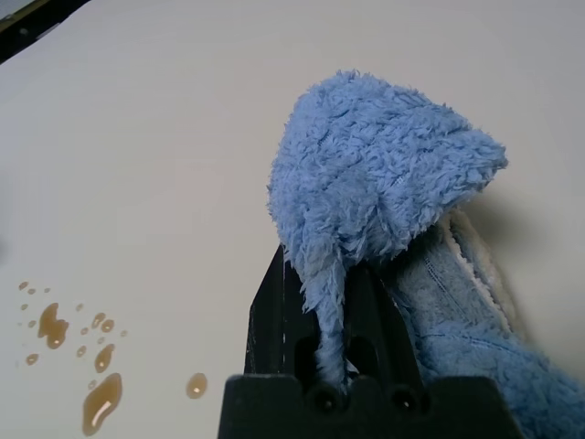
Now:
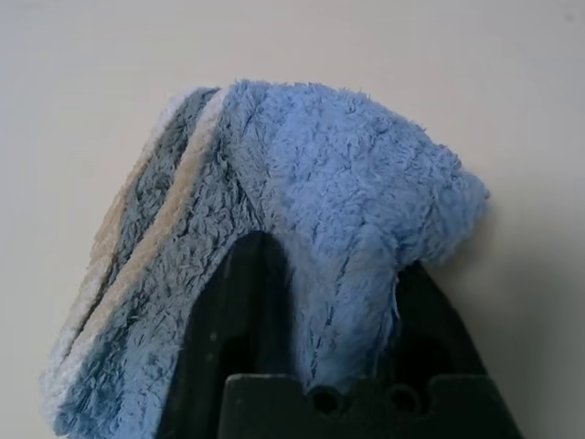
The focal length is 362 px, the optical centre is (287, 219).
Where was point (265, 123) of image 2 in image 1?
moved
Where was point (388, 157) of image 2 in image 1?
moved
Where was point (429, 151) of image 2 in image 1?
moved
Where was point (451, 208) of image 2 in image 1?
moved
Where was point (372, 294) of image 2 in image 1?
moved
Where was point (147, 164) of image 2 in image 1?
moved
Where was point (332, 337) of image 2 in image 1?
moved
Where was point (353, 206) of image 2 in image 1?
moved
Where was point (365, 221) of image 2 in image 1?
moved
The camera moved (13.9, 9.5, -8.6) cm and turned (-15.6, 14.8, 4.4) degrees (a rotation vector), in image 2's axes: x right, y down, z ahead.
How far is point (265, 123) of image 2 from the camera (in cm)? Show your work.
In image 1: it moved, so can't triangulate
Depth by eye ~ 10.1 cm
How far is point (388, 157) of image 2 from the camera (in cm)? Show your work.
In image 1: it moved, so can't triangulate
Depth by eye ~ 9.3 cm
